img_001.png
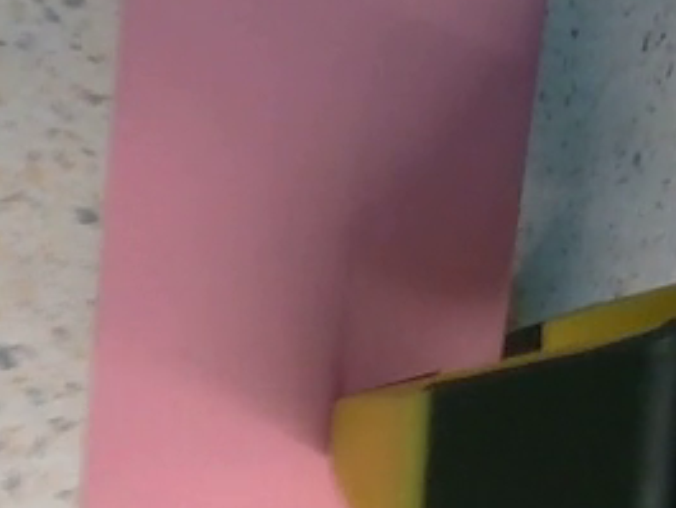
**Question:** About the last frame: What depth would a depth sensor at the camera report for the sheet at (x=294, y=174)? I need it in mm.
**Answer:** 183 millimeters

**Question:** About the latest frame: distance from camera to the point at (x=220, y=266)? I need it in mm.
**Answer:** 179 millimeters

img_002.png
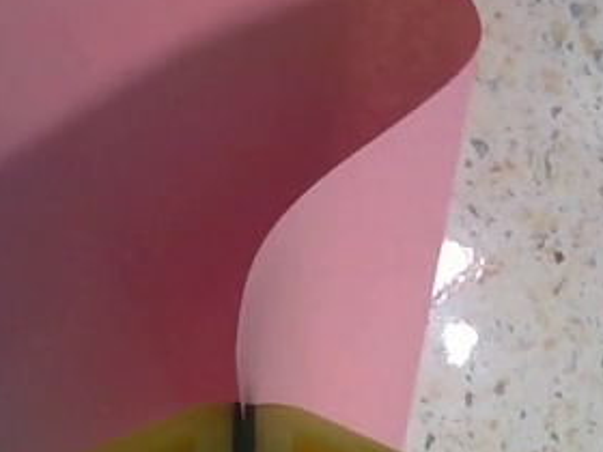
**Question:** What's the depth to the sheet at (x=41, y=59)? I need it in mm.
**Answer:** 111 millimeters

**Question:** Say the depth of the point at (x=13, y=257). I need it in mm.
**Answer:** 111 millimeters

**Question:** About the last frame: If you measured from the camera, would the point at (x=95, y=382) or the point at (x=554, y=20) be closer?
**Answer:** The point at (x=95, y=382)

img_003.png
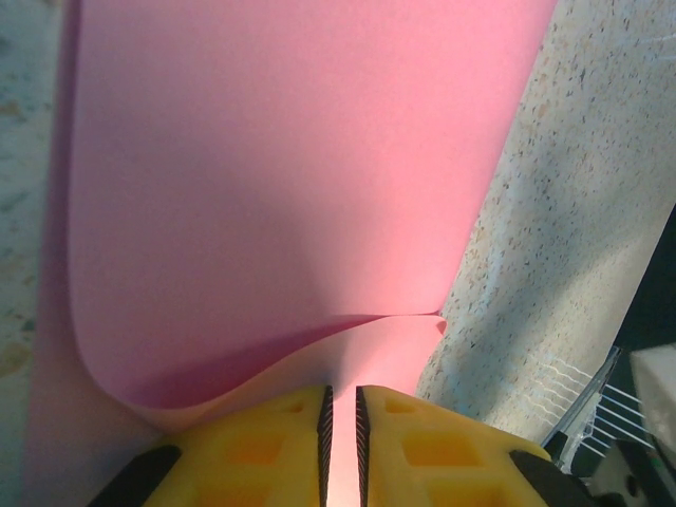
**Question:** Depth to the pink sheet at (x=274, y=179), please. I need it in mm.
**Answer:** 64 millimeters

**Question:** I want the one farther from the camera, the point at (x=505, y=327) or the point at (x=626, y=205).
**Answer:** The point at (x=626, y=205)

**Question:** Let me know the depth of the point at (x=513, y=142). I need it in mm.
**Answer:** 116 millimeters

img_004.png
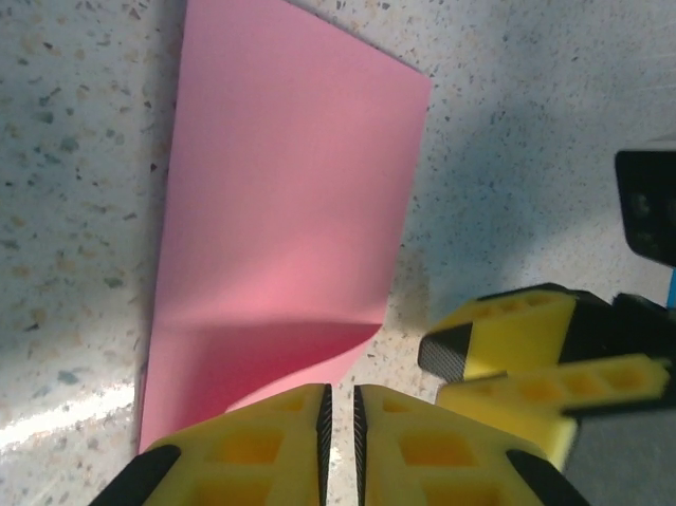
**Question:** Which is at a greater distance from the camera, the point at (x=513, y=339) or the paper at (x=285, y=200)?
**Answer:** The point at (x=513, y=339)

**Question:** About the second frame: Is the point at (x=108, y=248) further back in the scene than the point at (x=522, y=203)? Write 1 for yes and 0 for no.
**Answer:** 0

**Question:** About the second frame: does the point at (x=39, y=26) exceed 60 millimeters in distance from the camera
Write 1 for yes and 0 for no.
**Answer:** 1

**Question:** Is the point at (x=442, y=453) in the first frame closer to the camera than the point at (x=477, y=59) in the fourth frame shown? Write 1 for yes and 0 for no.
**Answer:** 1

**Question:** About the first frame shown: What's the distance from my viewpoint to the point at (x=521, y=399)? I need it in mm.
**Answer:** 145 millimeters

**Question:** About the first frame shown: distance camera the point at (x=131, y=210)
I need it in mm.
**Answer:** 168 millimeters

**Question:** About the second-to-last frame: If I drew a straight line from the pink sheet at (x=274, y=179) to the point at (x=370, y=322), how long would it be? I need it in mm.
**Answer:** 46 millimeters

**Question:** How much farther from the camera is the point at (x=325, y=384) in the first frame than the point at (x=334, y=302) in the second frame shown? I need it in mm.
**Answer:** 64 millimeters

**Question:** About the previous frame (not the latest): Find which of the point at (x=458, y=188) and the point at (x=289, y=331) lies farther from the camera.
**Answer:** The point at (x=458, y=188)

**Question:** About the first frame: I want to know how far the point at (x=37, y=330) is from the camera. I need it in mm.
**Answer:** 161 millimeters

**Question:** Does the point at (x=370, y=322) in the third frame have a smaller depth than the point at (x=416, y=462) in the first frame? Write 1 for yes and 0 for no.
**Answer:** 1

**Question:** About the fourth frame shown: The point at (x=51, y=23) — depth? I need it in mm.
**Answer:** 89 millimeters

